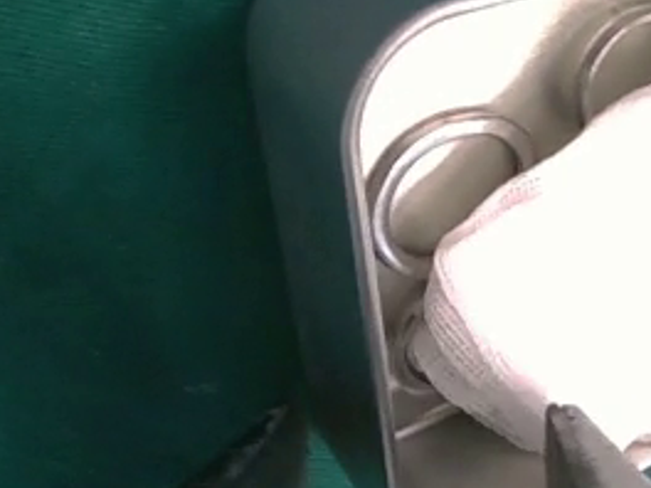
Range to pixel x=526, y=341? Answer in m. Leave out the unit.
0.130
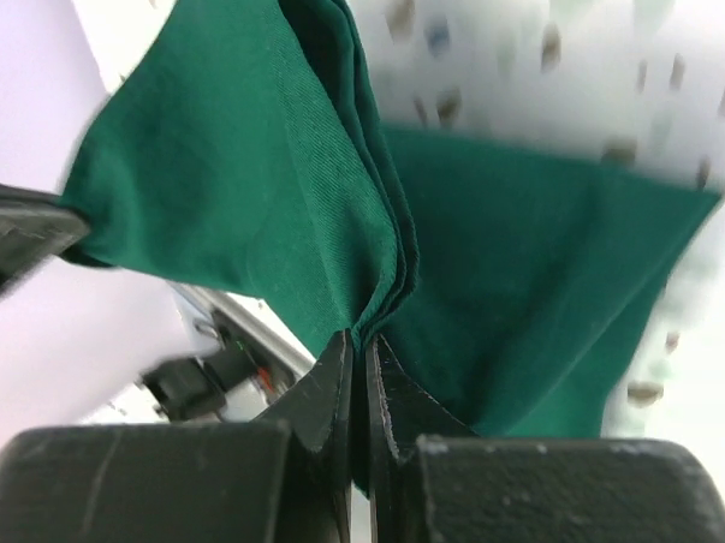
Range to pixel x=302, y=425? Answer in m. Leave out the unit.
0.075
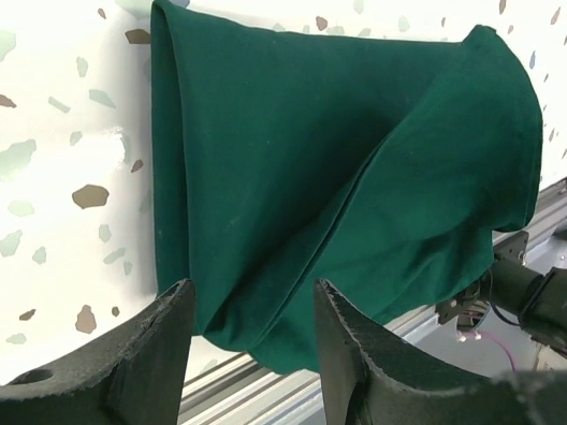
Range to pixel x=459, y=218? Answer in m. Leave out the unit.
0.336
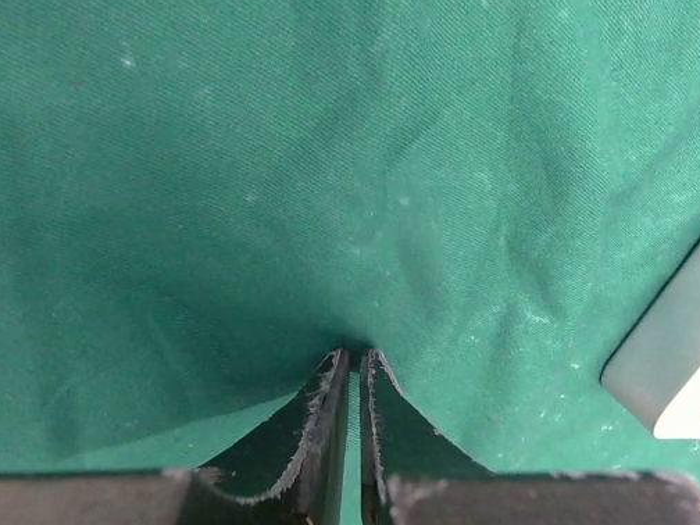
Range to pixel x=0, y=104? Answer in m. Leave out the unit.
0.088
